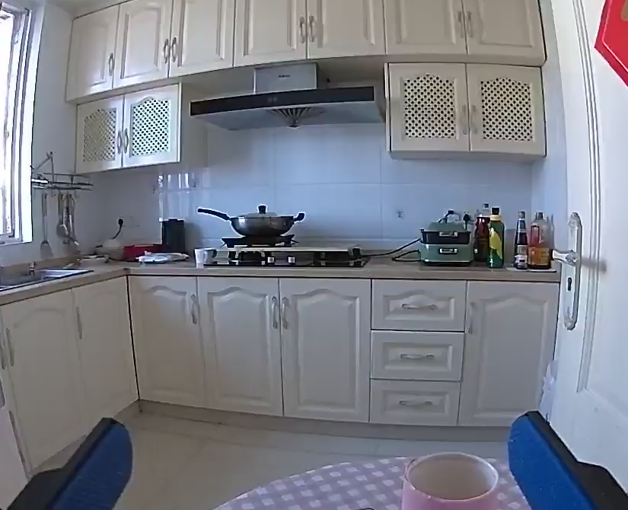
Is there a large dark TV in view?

No

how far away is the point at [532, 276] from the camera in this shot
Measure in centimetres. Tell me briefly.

179 centimeters or so.

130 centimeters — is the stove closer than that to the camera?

No

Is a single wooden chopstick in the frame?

No

